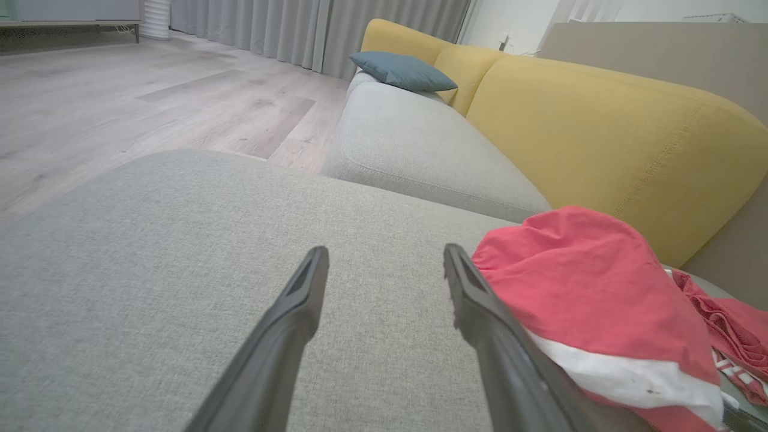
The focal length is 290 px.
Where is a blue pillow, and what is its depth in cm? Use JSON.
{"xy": [401, 71], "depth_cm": 153.3}
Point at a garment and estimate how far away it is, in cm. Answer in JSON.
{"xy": [572, 269], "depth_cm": 23.1}
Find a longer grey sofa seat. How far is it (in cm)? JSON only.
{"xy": [147, 266], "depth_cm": 21.4}
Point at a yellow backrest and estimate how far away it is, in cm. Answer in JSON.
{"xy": [636, 147], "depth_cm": 58.9}
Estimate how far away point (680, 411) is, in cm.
17.7
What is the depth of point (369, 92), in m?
1.183
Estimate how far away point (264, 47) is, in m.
3.201
